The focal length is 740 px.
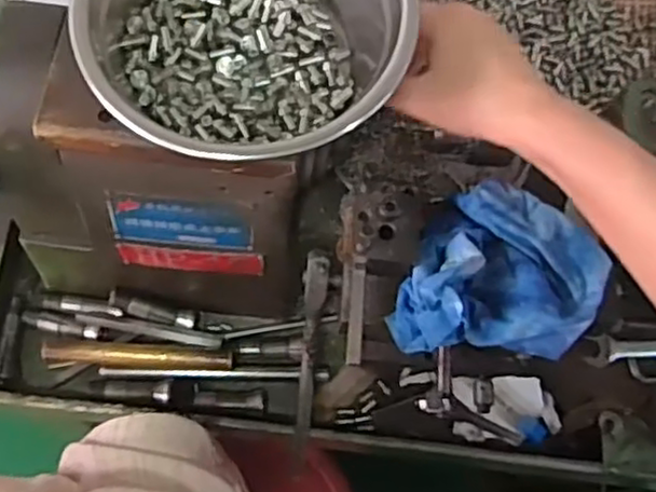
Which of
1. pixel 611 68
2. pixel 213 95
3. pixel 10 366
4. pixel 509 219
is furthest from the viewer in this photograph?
pixel 611 68

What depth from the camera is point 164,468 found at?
1.595 ft

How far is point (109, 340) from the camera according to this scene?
2.102 ft

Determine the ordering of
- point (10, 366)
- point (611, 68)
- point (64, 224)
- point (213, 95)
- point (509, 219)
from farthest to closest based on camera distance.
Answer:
point (611, 68)
point (10, 366)
point (64, 224)
point (509, 219)
point (213, 95)

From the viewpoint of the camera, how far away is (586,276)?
45.4cm

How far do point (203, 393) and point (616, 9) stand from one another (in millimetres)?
546

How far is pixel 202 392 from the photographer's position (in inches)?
25.07

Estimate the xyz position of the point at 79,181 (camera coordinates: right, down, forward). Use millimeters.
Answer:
(-163, -42, 469)

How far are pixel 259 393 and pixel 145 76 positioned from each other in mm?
320

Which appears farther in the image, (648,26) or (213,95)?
(648,26)

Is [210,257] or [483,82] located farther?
[210,257]

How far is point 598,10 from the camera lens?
751 mm

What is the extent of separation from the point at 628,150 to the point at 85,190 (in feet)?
1.055

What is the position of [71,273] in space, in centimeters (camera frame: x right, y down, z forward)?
(-22.8, 2.5, 63.9)

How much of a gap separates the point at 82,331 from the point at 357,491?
2.518 ft

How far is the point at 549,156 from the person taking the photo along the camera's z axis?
14.88 inches

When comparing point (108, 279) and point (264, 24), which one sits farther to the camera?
point (108, 279)

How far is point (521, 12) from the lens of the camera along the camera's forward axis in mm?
726

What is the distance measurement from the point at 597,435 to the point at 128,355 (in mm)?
388

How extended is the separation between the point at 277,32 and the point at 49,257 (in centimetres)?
31.9

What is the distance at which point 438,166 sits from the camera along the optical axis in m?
0.537

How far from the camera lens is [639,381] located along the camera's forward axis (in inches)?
24.66

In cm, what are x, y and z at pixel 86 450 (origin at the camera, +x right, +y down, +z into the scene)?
(-16.2, 13.8, 48.8)
